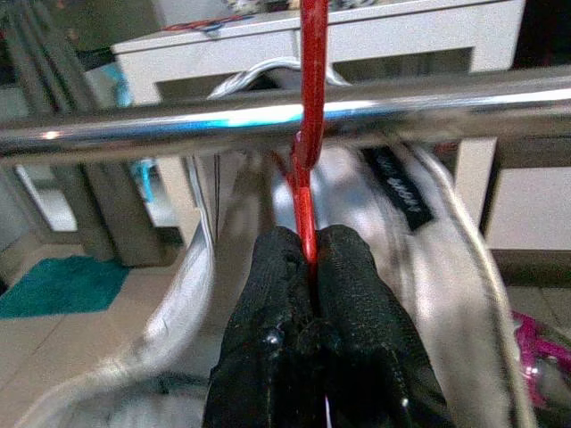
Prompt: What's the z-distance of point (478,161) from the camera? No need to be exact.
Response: 0.68 m

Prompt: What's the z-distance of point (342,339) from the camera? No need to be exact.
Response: 0.06 m

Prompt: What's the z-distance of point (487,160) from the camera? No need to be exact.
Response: 0.68 m

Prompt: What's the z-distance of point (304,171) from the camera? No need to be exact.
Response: 0.09 m

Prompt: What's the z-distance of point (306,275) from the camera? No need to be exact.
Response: 0.08 m

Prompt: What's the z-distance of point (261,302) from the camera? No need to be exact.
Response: 0.06 m

